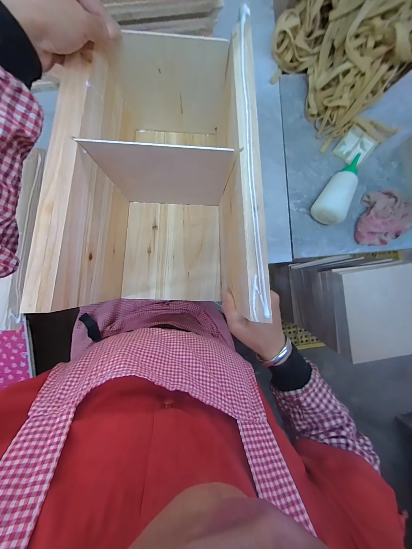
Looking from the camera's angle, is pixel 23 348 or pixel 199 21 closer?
pixel 199 21

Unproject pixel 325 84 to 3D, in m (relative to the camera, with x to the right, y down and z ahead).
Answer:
(0.240, -0.382, 0.409)

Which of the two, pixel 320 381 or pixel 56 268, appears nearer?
pixel 56 268

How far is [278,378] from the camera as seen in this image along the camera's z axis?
0.316 meters

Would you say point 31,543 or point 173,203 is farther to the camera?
point 173,203

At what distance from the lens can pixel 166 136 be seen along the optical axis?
423 millimetres

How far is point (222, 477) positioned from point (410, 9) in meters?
0.712

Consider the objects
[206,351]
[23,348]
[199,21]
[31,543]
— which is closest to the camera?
[31,543]

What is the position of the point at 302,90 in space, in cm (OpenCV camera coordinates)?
(20.8, -40.0, 44.3)

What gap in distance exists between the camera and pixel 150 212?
1.396 feet

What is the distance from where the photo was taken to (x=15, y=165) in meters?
0.209

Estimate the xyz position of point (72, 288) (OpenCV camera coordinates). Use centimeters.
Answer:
(-16.8, 1.7, 26.0)

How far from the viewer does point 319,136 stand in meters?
0.446

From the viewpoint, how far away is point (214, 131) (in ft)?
1.358

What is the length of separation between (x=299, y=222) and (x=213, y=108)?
0.907ft

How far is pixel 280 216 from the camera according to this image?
0.450 meters

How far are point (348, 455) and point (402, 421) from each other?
1358 millimetres

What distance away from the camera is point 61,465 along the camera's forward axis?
14.1 centimetres

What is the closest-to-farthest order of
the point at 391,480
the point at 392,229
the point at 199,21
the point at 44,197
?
the point at 44,197 → the point at 199,21 → the point at 392,229 → the point at 391,480

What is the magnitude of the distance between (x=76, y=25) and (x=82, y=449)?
15.12 inches

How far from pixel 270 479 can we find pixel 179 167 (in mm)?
458

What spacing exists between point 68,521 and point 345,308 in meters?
0.483

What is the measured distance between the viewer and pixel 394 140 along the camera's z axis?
1.481 ft
